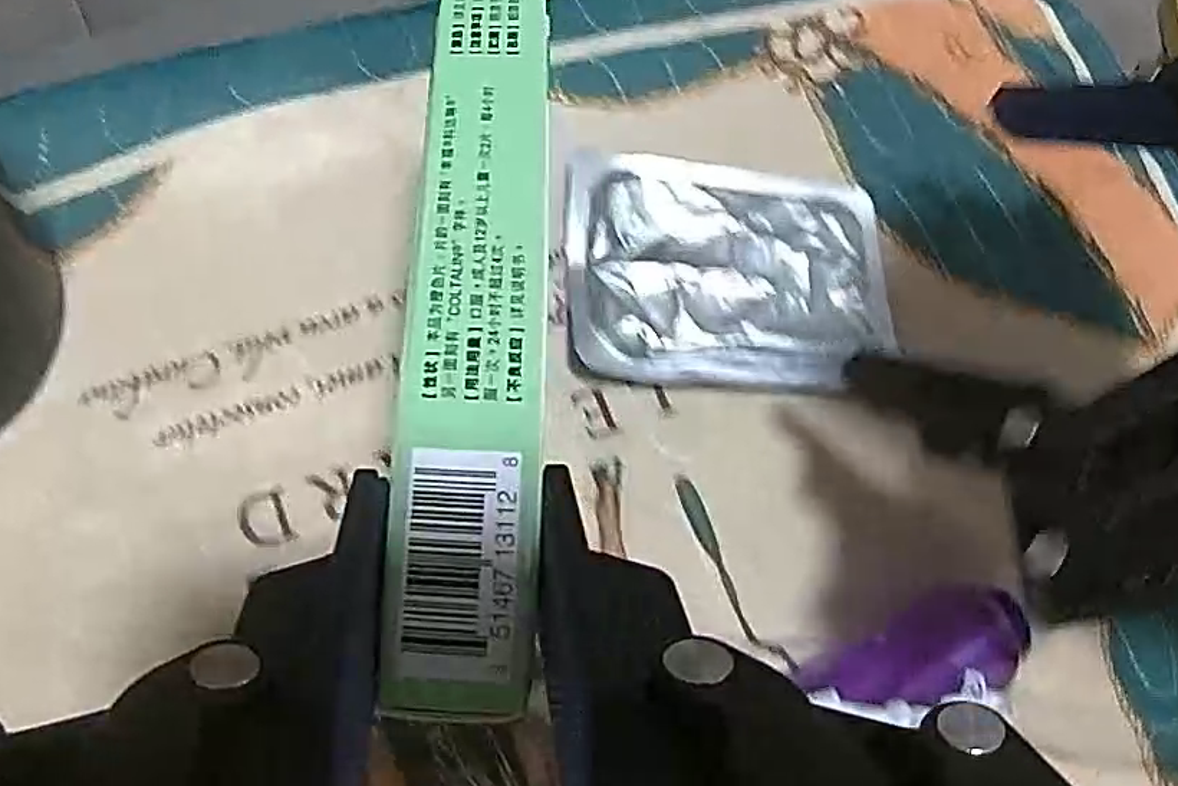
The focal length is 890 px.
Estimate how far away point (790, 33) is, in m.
0.284
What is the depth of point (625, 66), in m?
0.268
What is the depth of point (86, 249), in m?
0.227
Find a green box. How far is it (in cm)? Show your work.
Position in the image: (469, 426)
Edges: (407, 322), (545, 328)
Span in pixels = sqrt((545 - 407)^2 + (328 - 322)^2) = 138 px
True span: about 1.8 cm
Distance from the camera = focal length * true span / span in pixels = 890 * 1.8 / 138 = 11.6 cm
